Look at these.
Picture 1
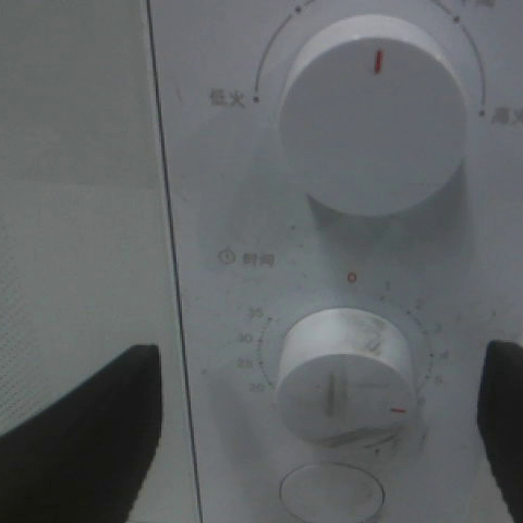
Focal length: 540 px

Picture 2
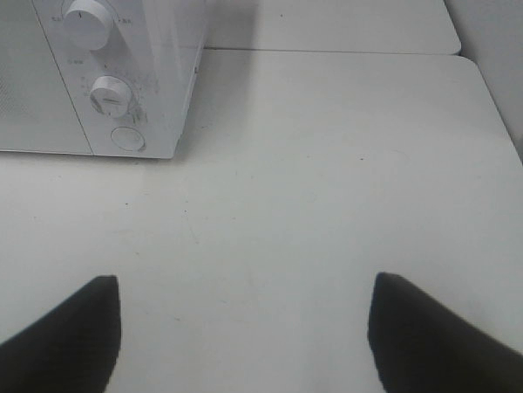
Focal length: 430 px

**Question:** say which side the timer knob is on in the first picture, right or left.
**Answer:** right

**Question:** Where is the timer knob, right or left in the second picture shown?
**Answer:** left

